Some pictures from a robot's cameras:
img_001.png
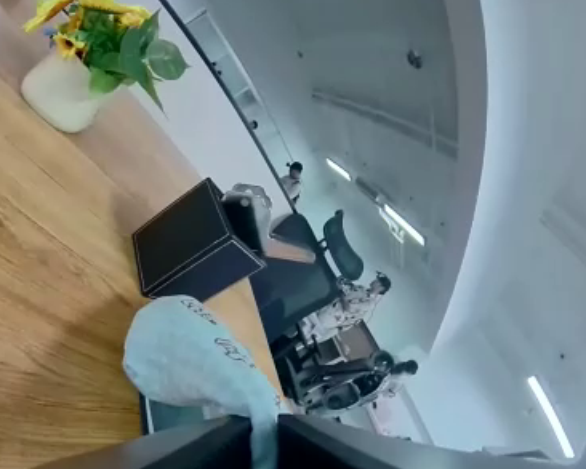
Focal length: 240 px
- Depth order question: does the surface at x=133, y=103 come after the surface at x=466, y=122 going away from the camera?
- No.
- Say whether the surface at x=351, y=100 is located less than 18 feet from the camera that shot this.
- Yes.
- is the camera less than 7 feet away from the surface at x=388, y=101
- No.
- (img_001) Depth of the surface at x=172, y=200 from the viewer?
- 1.4 feet.
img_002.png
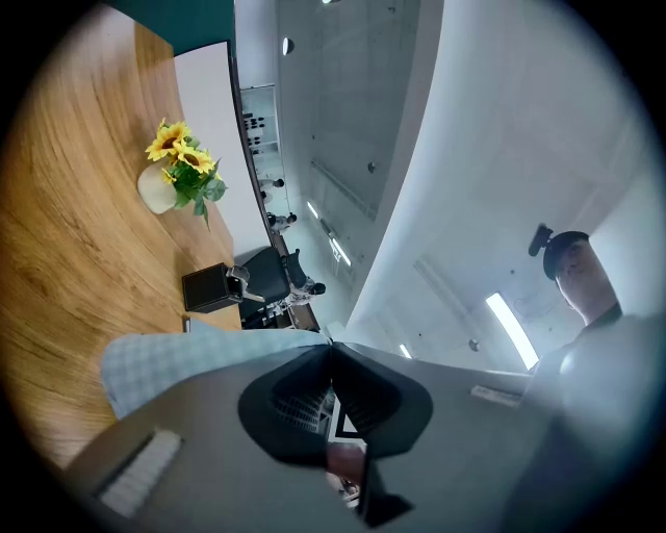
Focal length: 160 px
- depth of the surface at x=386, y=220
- 5.6 feet.
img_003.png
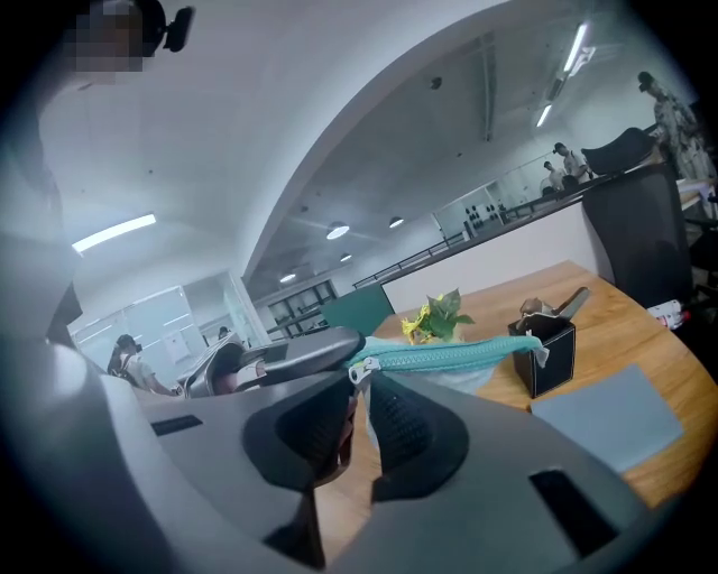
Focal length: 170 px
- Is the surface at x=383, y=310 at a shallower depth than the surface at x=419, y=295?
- No.
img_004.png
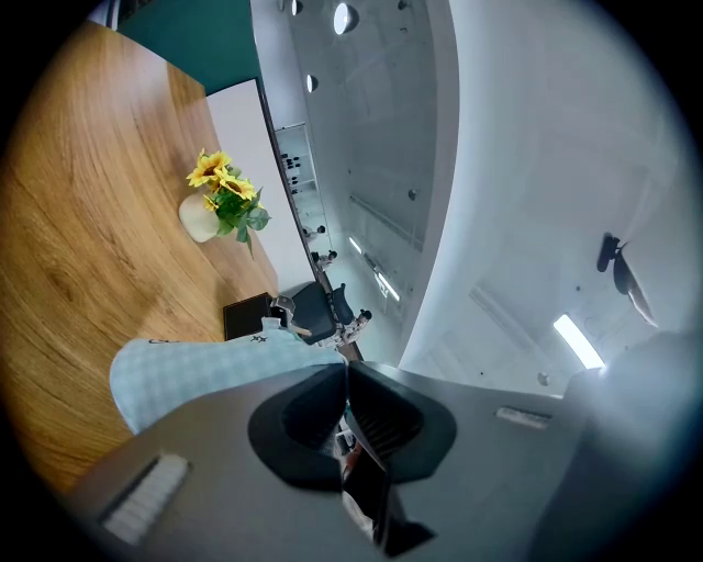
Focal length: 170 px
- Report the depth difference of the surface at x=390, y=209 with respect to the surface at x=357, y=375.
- 11.6 feet.
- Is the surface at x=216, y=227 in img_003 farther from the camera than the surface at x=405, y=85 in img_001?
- No.
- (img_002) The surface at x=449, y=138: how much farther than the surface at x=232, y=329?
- 1.8 feet.
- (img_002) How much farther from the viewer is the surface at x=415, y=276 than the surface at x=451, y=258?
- 2.5 feet.
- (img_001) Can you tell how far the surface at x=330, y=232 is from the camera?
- 3.4 feet.
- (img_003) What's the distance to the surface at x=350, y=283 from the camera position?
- 17.4 feet.
